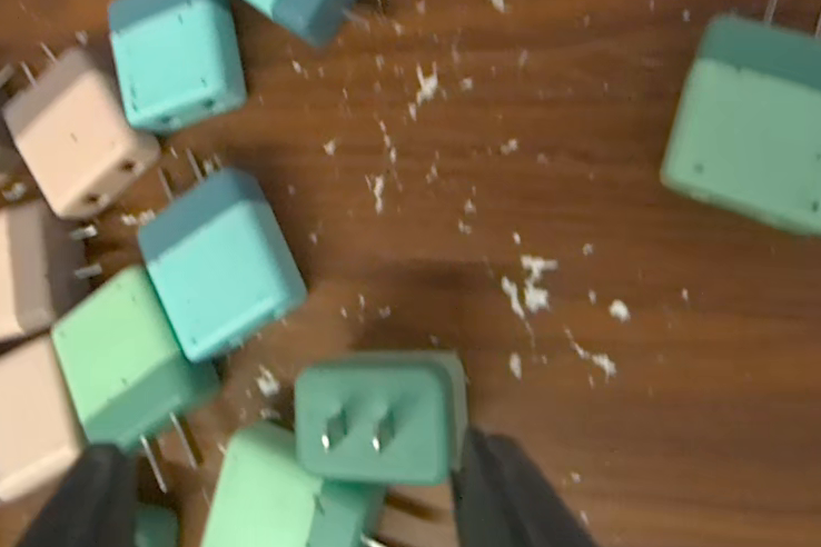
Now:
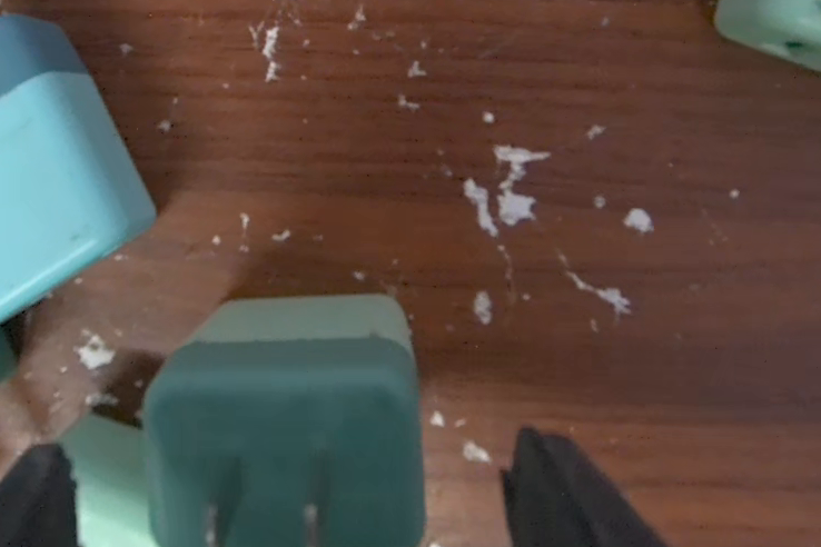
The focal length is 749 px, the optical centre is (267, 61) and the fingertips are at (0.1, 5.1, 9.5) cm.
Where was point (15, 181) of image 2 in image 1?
[226, 265]
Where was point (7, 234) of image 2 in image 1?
[221, 295]
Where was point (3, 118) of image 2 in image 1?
[220, 228]
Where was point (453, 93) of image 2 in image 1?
[493, 222]
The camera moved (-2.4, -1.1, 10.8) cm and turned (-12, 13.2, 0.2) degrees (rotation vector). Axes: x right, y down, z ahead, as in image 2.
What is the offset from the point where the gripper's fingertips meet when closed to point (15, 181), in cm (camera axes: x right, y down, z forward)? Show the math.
Match in image 1: (226, 265)
Lens distortion: small, but non-square pixels can throw off triangulation
Depth ~ 14.1 cm
Right of the camera ~ -4.8 cm
Down from the camera ~ 2.1 cm
From the fingertips = (right, down, depth) - fingertips = (-4.8, 2.1, 14.1) - (0.1, 5.1, 9.5) = (-4.9, -3.0, 4.6) cm
Would closing now pinch that exact spot? no
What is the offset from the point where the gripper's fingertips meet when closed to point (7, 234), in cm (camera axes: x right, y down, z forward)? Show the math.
Match in image 1: (221, 295)
Lens distortion: small, but non-square pixels can throw off triangulation
Depth ~ 14.1 cm
Right of the camera ~ -4.9 cm
Down from the camera ~ 3.0 cm
From the fingertips = (right, down, depth) - fingertips = (-4.9, 3.0, 14.1) - (0.1, 5.1, 9.5) = (-5.0, -2.1, 4.6) cm
Would closing now pinch that exact spot? no
